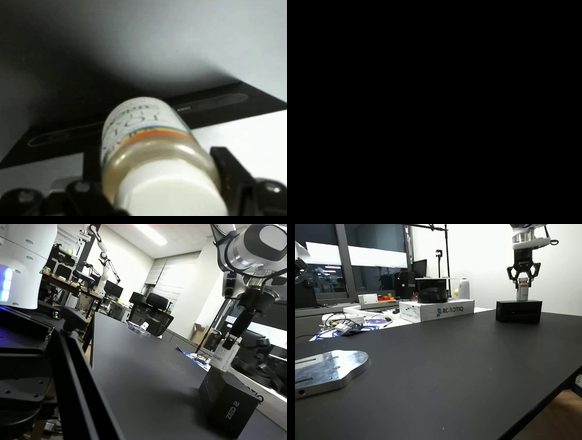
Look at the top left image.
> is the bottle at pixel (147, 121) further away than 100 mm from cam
Yes
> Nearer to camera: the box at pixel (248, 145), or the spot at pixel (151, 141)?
spot at pixel (151, 141)
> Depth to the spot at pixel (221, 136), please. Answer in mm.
235
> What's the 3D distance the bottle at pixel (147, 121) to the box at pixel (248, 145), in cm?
9.5
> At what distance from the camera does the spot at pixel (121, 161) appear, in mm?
146
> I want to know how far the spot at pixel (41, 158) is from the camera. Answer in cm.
24.2
